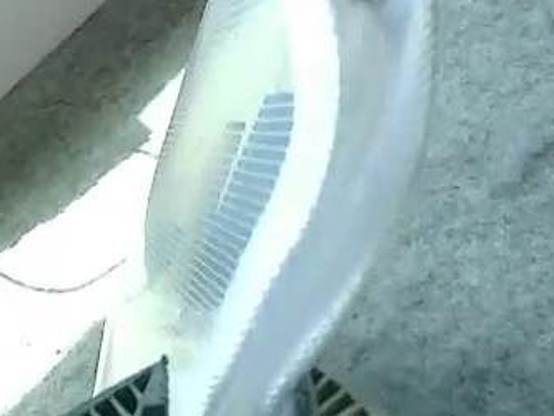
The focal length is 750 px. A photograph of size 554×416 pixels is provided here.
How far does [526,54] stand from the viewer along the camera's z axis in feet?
1.113

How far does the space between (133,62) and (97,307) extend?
6.95 inches

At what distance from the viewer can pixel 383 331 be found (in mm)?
272

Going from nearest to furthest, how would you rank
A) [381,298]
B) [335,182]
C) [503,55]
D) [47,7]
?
[335,182] → [381,298] → [503,55] → [47,7]

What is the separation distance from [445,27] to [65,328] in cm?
22.3

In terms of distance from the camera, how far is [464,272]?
278 millimetres

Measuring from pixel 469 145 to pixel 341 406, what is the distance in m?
0.216

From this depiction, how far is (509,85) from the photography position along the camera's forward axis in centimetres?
33.1

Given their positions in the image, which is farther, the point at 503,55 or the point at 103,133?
the point at 103,133

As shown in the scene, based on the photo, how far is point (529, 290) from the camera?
0.870ft

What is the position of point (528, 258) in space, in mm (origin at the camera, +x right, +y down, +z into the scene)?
(87, 18, 273)

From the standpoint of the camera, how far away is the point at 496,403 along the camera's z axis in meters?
0.243

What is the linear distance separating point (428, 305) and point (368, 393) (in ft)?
0.129

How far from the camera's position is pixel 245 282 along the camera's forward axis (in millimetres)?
125

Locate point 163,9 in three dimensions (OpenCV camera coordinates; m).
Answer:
(-0.071, -0.123, 0.473)

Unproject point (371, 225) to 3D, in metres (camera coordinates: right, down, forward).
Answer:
(0.015, 0.003, 0.124)

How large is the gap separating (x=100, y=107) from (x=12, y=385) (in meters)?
0.178

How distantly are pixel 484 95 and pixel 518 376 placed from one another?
0.432 ft

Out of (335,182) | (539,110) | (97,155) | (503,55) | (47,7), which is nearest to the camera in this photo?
(335,182)

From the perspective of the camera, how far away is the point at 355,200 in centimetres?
12.2

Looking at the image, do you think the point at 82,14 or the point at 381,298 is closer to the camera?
the point at 381,298

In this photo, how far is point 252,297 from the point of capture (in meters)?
0.123

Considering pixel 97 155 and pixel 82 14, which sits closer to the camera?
pixel 97 155
